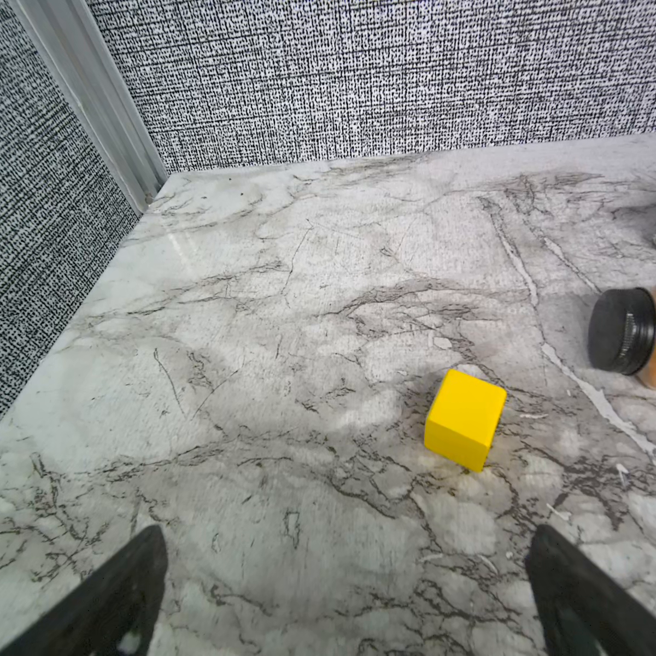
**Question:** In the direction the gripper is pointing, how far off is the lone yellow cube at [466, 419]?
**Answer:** Roughly 7.0 centimetres ahead of the tips.

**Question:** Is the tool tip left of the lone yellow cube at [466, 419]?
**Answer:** Yes

